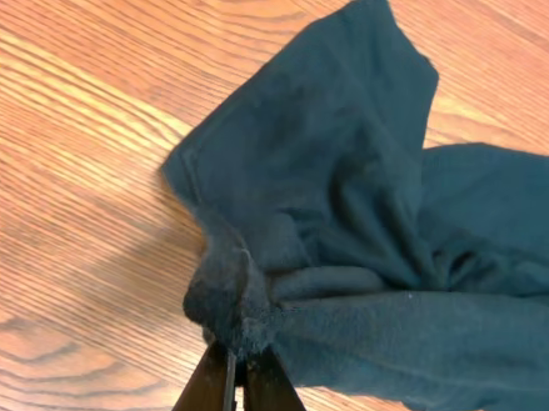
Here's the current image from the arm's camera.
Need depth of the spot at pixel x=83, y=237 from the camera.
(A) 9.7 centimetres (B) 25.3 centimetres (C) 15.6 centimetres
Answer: B
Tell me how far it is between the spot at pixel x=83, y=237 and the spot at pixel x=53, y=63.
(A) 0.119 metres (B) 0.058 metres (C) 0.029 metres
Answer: A
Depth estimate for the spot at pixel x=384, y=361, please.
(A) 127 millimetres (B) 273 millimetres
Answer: B
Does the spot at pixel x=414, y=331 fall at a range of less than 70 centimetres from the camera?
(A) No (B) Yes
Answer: B
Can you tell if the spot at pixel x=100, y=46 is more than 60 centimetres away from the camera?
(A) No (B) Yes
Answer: A
